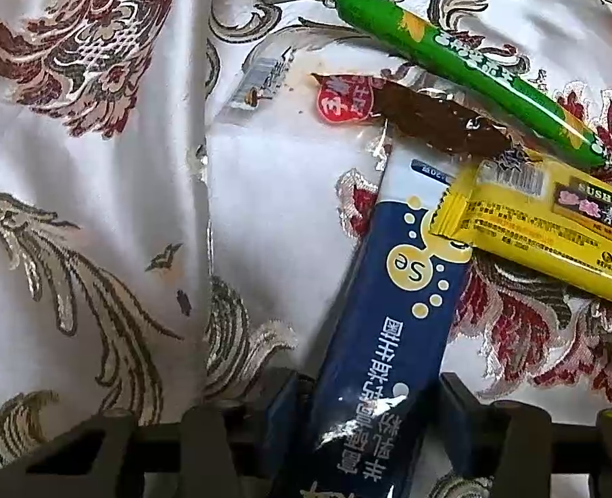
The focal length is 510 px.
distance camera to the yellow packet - 16 cm.
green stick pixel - column 471, row 77
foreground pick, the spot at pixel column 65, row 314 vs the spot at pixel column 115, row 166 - The spot at pixel column 65, row 314.
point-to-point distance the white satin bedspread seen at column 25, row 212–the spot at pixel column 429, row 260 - 14 cm.
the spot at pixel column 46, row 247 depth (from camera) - 15 cm.
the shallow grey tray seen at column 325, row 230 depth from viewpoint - Not in view.
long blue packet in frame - Yes.
